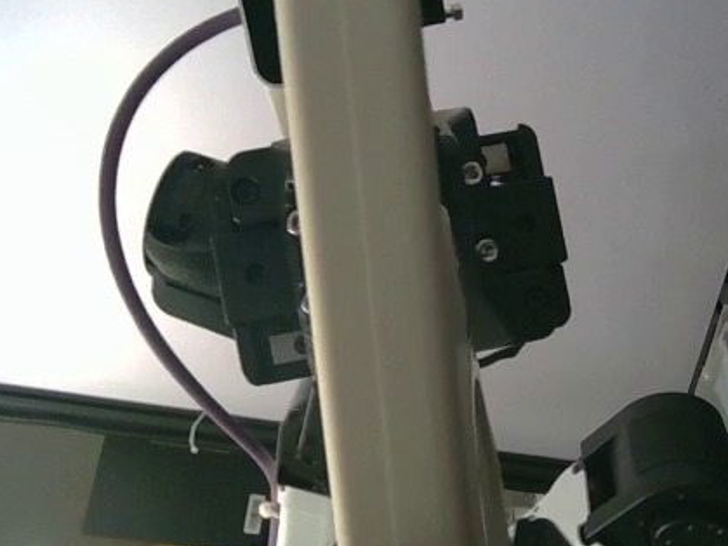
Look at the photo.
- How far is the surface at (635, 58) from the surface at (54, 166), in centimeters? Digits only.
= 53.4
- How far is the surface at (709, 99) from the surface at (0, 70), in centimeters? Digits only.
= 61.5
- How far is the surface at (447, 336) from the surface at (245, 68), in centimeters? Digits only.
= 57.4
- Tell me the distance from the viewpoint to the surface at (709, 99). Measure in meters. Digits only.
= 0.541
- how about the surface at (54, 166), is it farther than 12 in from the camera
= Yep
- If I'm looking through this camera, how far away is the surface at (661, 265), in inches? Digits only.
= 24.1
